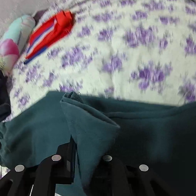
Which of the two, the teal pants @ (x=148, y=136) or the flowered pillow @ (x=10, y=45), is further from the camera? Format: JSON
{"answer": "flowered pillow"}

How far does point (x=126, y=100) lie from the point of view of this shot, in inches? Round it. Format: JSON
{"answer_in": 6}

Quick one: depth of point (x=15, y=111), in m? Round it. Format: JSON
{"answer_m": 0.29}

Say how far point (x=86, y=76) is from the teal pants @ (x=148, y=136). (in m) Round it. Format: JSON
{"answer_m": 0.14}

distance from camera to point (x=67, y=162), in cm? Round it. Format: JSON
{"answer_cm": 7}

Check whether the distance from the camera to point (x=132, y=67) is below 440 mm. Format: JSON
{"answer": true}

